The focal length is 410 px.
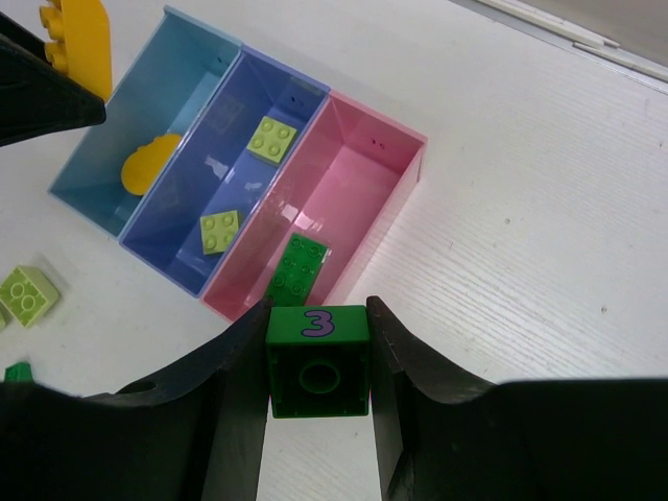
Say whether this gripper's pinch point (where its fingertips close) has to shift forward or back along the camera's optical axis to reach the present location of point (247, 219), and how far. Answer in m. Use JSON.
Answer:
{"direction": "forward", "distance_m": 0.123}

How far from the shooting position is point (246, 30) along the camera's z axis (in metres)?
0.378

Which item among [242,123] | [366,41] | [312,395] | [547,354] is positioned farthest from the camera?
[366,41]

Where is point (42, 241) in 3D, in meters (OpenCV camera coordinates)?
(-0.273, -0.011, 0.379)

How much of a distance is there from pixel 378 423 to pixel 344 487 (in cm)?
24.0

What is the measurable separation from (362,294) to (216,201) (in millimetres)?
148

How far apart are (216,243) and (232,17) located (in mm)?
221

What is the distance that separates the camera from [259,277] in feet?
1.096

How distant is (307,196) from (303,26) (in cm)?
16.3

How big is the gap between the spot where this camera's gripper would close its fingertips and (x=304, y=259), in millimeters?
175

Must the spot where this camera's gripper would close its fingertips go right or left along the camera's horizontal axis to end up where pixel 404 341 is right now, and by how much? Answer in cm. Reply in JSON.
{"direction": "right", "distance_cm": 2.2}

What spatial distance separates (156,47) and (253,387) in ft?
1.014

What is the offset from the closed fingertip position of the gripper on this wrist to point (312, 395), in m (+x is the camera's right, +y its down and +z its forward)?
(-0.002, 0.024, -0.024)

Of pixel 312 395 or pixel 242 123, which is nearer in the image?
pixel 312 395

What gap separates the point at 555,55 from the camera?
13.02 inches

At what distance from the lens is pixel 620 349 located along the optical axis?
0.959 ft

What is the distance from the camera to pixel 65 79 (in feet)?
0.622

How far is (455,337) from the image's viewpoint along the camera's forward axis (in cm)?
31.1

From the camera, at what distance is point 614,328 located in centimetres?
29.5

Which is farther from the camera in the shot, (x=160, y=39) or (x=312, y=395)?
(x=160, y=39)

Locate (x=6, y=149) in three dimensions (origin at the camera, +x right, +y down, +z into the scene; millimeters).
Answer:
(-323, -102, 400)

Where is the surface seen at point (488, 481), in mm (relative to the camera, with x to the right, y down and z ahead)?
(15, 22, 40)

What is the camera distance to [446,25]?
0.349 metres

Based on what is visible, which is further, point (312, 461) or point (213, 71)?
point (213, 71)

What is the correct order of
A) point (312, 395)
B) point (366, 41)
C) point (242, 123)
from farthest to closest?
point (366, 41) → point (242, 123) → point (312, 395)

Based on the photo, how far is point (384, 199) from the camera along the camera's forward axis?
0.332 m

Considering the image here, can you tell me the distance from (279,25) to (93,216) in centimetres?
23.2
